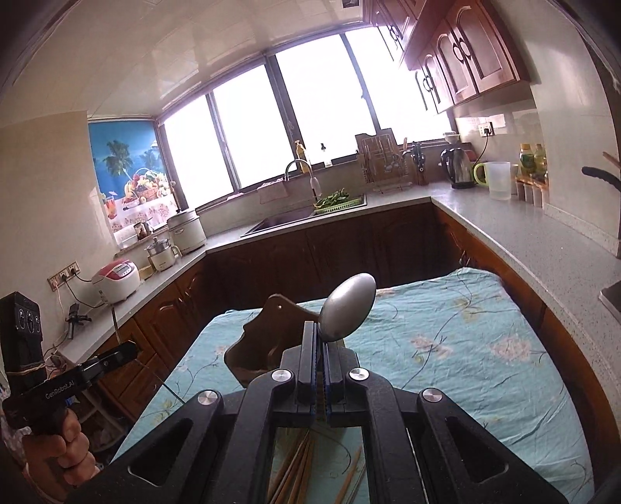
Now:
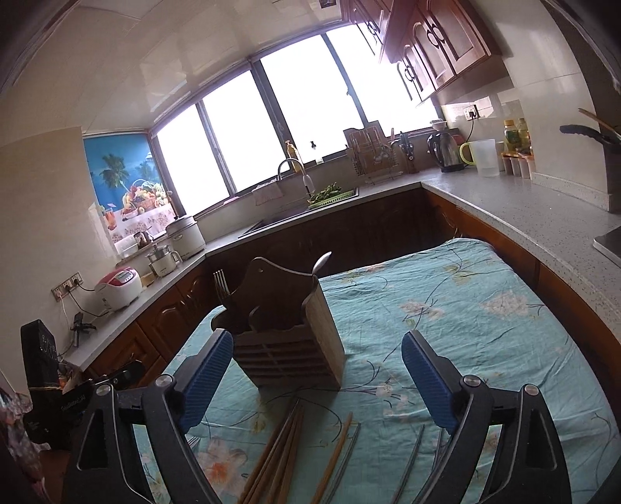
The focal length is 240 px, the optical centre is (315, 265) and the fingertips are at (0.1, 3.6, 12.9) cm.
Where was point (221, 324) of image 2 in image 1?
[237, 356]
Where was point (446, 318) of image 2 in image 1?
[454, 358]
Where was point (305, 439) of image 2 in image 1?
[316, 469]
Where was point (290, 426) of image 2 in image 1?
[302, 456]
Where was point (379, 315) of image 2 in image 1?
[388, 348]
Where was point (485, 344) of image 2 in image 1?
[489, 389]
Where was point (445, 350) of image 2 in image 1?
[451, 392]
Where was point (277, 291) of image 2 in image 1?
[294, 327]
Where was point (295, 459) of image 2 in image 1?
[307, 488]
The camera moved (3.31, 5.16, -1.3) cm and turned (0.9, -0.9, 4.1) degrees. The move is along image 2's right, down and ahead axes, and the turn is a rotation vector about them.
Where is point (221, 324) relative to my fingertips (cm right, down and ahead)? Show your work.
Same point in image 1: (237, 356)
Lens distortion: too large to triangulate
Depth by eye ≈ 28.4 cm
Right of the camera ≈ -12.0 cm
Down from the camera ≈ 7.6 cm
Offset = (right, down, depth) - fingertips = (-12.0, 7.6, 28.4) - (0.1, 3.6, 12.9) = (-12.1, 4.0, 15.5) cm
Between the fingers? no
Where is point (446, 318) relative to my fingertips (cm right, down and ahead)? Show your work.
Same point in image 1: (454, 358)
Lens distortion: too large to triangulate
Depth by eye ≈ 29.8 cm
Right of the camera ≈ 18.8 cm
Down from the camera ≈ 7.6 cm
Offset = (right, down, depth) - fingertips = (18.8, 7.6, 29.8) - (0.1, 3.6, 12.9) = (18.7, 4.0, 16.9) cm
Between the fingers? no
